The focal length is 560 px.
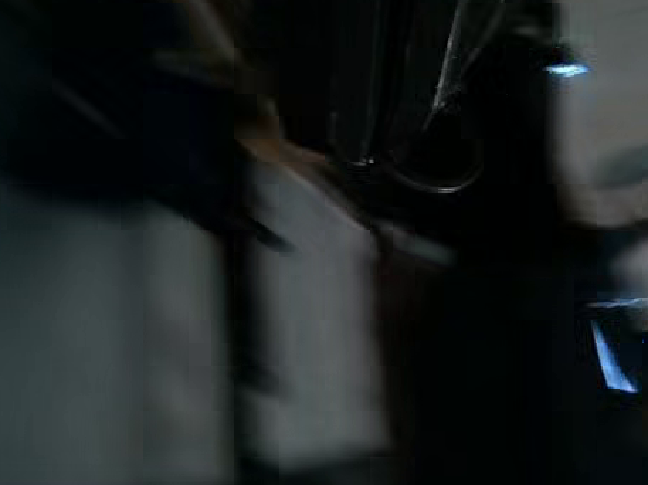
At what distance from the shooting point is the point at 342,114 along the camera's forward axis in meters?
0.08

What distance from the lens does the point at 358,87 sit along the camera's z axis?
0.08m

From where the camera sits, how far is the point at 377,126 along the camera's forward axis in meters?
0.08

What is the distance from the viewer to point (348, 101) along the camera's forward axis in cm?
8.1

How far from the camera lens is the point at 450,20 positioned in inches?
2.73

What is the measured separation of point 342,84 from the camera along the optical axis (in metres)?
0.08

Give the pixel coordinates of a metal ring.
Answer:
[431,166]

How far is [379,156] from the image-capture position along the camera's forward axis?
0.09 meters
